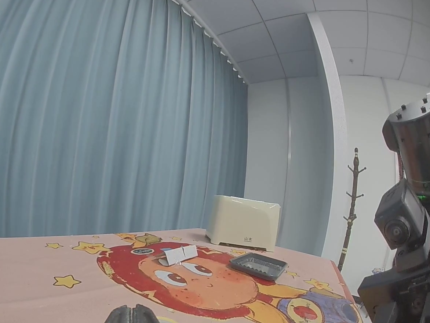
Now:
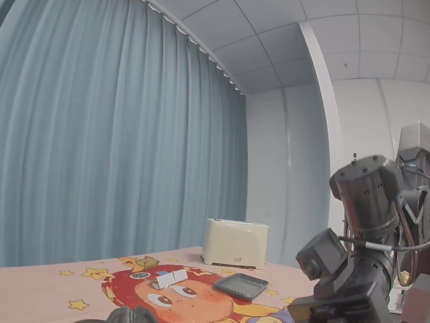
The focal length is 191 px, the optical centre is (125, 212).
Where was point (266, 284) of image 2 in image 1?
[284, 265]
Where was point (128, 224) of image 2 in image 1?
[124, 205]
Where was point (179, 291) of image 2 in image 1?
[192, 268]
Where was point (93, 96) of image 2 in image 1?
[92, 67]
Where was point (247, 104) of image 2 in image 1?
[249, 93]
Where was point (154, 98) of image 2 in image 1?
[156, 75]
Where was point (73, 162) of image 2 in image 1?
[68, 135]
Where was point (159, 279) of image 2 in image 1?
[167, 254]
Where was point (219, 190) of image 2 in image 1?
[218, 176]
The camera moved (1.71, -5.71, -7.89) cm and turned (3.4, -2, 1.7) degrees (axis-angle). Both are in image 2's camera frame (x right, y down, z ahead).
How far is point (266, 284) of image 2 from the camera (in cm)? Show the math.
Same point in image 1: (284, 265)
Lens distortion: too large to triangulate
Depth ≈ 41.9 cm
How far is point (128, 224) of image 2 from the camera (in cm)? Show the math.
Same point in image 1: (124, 205)
Lens distortion: small
With the camera's turn undone = (124, 205) rotated by (-3.4, 2, -1.7) degrees = (131, 216)
Parallax in y = 216 − 224 = -8 px, too small to triangulate
Depth ≈ 131.6 cm
